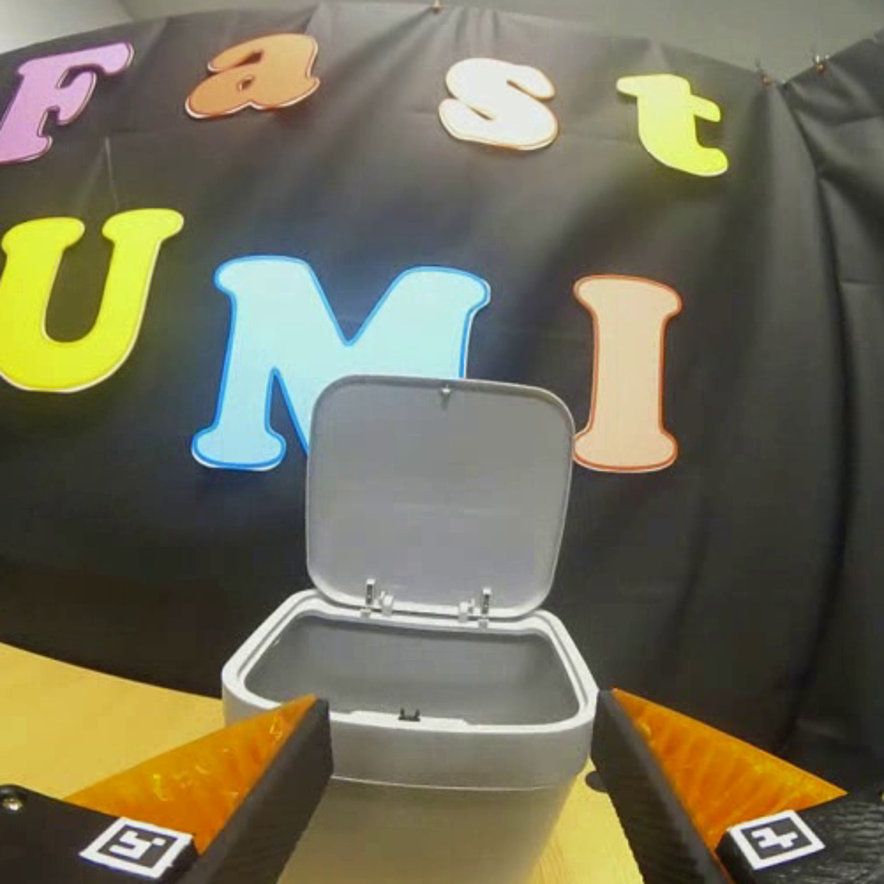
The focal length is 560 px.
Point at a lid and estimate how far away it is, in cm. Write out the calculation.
Pixel: (443, 450)
Edges: (308, 490), (565, 502)
Size in pixels = sqrt((565 - 308)^2 + (502 - 490)^2) = 257 px
True size ≈ 18.6 cm
Depth = focal length * true size / size in pixels = 560 * 18.6 / 257 = 40.5 cm
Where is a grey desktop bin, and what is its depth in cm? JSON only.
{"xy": [419, 639], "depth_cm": 40.2}
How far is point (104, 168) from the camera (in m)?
0.556
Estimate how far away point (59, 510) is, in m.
0.562
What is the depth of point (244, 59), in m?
0.605
